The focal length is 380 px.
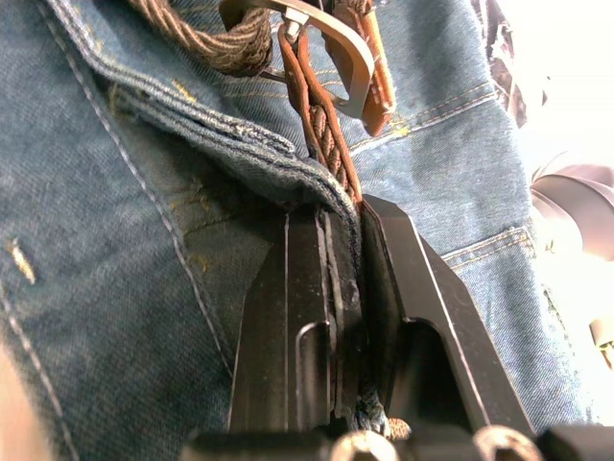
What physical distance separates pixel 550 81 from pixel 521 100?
0.259 ft

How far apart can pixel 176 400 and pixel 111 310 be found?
0.89 inches

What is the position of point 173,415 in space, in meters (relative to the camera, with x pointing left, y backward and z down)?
(0.027, -0.076, 0.039)

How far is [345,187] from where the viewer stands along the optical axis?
0.085 meters

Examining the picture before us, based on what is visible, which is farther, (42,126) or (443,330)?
(42,126)

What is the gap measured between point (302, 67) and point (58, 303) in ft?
0.243

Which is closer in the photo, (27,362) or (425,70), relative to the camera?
(27,362)

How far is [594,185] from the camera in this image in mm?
358

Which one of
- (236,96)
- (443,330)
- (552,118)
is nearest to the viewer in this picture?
(443,330)

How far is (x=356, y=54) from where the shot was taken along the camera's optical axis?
94mm

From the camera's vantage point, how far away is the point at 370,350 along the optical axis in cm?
6.9

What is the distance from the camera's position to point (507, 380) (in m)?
0.055

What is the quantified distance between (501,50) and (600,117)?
164mm

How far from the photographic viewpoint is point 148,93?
85mm

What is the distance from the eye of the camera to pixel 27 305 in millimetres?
69

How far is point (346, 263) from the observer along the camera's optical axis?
0.241ft

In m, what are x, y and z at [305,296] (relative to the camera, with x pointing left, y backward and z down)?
(0.000, -0.062, 0.012)

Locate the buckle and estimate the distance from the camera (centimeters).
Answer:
(337, 43), 9.7 centimeters
